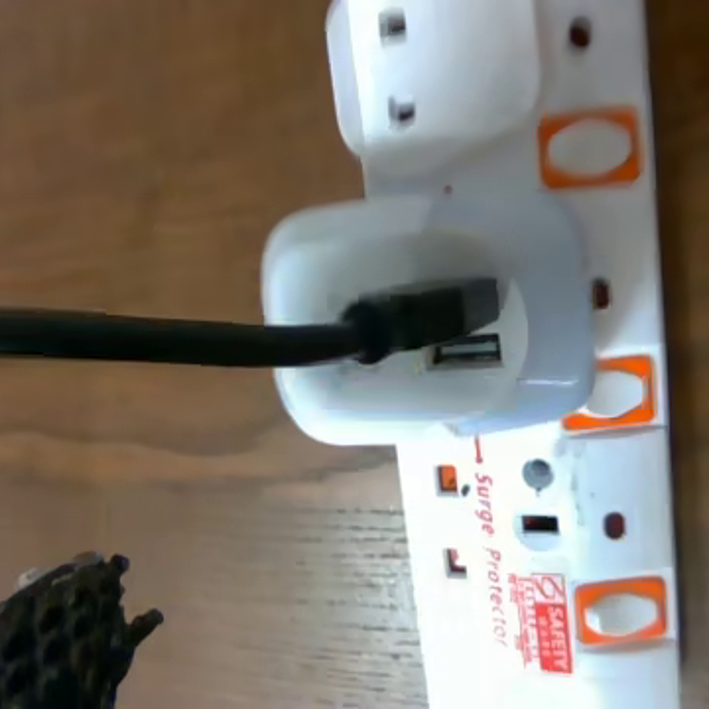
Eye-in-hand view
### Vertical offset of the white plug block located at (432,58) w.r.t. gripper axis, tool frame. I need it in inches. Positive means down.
-2.8

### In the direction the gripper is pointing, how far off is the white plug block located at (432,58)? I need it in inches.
3.2

